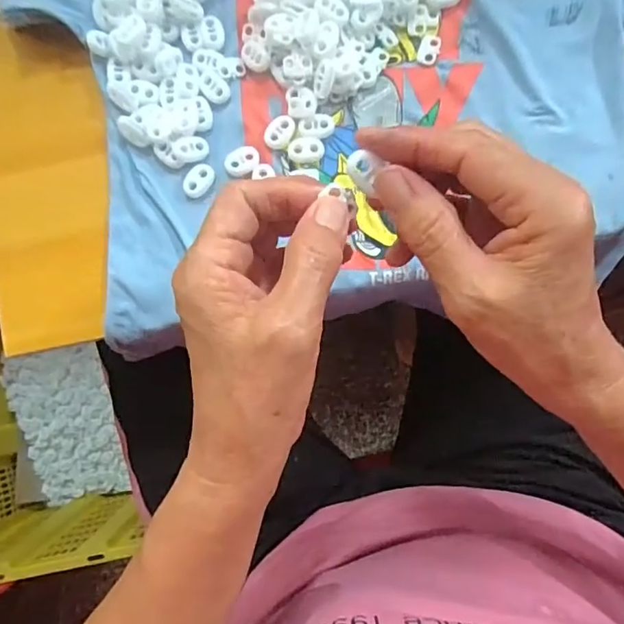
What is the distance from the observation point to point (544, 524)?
36.0 centimetres

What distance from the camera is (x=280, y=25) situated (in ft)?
1.06

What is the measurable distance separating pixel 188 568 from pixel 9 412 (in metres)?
0.73

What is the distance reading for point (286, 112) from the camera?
1.096ft

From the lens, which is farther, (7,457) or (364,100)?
(7,457)

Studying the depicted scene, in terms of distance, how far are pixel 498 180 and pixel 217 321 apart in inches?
4.76

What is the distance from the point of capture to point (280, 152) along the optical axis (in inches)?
13.23

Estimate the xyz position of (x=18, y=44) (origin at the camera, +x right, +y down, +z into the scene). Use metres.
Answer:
(-0.197, -0.179, 0.351)

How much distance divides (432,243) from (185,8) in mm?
247

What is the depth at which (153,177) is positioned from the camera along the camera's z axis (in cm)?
33.8

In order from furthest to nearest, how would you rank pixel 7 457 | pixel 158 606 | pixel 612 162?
pixel 7 457 > pixel 612 162 > pixel 158 606

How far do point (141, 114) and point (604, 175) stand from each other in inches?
11.53

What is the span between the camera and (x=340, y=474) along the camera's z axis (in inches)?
18.39

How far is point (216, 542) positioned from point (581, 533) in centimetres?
27.5

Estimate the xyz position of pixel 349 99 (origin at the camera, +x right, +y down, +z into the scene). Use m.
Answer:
(0.024, -0.137, 0.336)

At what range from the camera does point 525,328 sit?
0.21 m

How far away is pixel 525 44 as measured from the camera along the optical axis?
33.0cm

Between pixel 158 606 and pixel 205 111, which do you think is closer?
pixel 158 606

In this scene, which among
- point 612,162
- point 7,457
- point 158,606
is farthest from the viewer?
point 7,457

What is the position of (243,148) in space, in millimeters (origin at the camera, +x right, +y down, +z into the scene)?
(-44, -104, 334)

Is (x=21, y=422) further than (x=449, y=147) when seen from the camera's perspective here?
Yes

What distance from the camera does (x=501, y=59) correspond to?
1.080 ft

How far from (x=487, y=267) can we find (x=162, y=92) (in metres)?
0.25
